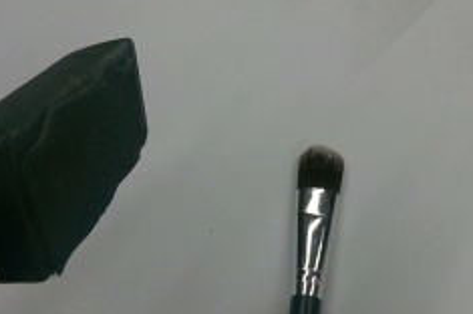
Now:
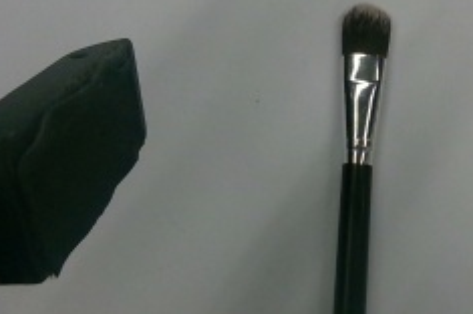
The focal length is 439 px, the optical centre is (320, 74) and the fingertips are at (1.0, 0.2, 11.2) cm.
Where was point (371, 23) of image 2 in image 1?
[325, 161]
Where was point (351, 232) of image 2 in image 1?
out of view
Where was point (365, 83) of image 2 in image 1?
[317, 216]
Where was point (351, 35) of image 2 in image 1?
[306, 171]
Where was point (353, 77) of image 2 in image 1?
[307, 209]
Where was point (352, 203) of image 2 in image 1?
out of view
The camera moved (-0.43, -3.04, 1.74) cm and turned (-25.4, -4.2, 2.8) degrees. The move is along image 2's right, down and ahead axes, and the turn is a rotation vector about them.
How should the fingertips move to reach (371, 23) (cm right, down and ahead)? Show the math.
Same point in image 1: (325, 161)
Lens distortion: small
Without the rotation = (325, 161) rotated by (25.4, 4.2, -2.8) degrees = (357, -38)
Parallax in y = -38 − 23 = -61 px
Pixels from centre = -38 − 74 = -112 px
Depth = (focal length × move down − pixels from centre × move ahead) / parallax = (439 × (-3.04) − (-112) × 1.74) / (-61) = (-1334.56 − (-194.88)) / (-61) = -1139.68 / (-61) = 18.7 cm
Right of the camera = (x − centre x) × depth / focal length = (371 − 320) × 18.7 / 439 = 2.2 cm
Down from the camera = (y − centre y) × depth / focal length = (23 − 74) × 18.7 / 439 = -2.2 cm
From the fingertips = (right, down, depth) − fingertips = (2.2, -2.2, 18.7) − (1.0, 0.2, 11.2) = (1.2, -2.4, 7.5) cm
Would closing now pinch that exact spot? no
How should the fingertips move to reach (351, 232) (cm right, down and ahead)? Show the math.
Same point in image 1: out of view, so can't triangulate
Estimated depth ≈ 16.5 cm
Right of the camera = (x − centre x) × depth / focal length = (351 − 320) × 16.5 / 439 = 1.2 cm
Down from the camera = (y − centre y) × depth / focal length = (232 − 74) × 16.5 / 439 = 5.9 cm
From the fingertips = (right, down, depth) − fingertips = (1.2, 5.9, 16.5) − (1.0, 0.2, 11.2) = (0.2, 5.7, 5.3) cm
Would closing now pinch that exact spot? no
